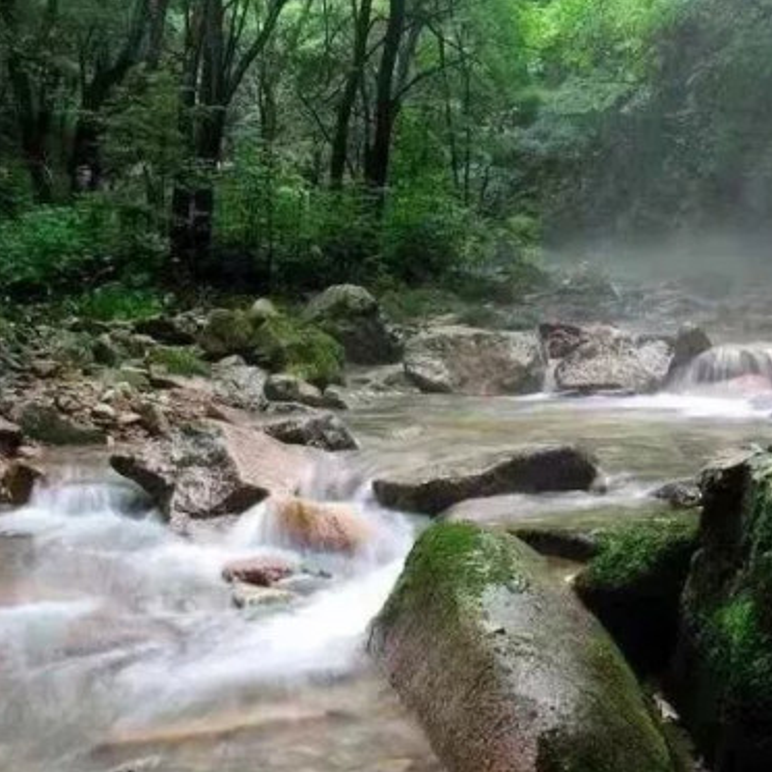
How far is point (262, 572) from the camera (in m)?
5.707
